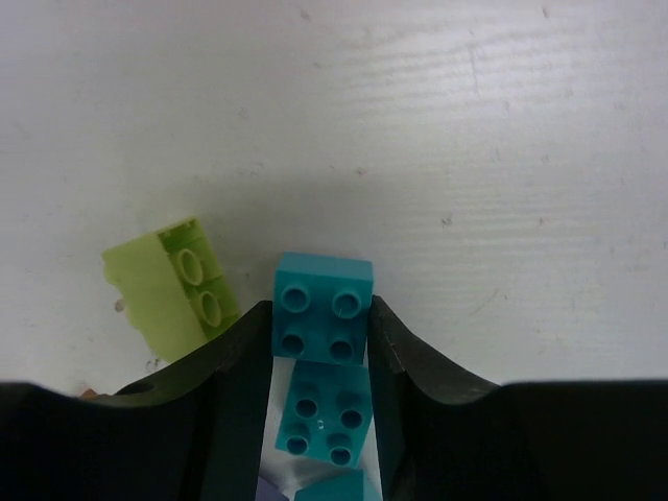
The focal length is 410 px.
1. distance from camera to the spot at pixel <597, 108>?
Along the camera's viewing axis, the spot at pixel <597, 108> is 5.2 in out.
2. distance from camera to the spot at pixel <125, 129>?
Along the camera's viewing axis, the spot at pixel <125, 129> is 5.7 in out.
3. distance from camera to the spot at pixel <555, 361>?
Along the camera's viewing axis, the spot at pixel <555, 361> is 6.1 in out.
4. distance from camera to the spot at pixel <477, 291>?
Along the camera's viewing axis, the spot at pixel <477, 291> is 5.9 in out.
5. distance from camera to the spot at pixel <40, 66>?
Along the camera's viewing axis, the spot at pixel <40, 66> is 5.5 in out.
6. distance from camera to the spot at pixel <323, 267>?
Along the camera's viewing axis, the spot at pixel <323, 267> is 5.2 in out.
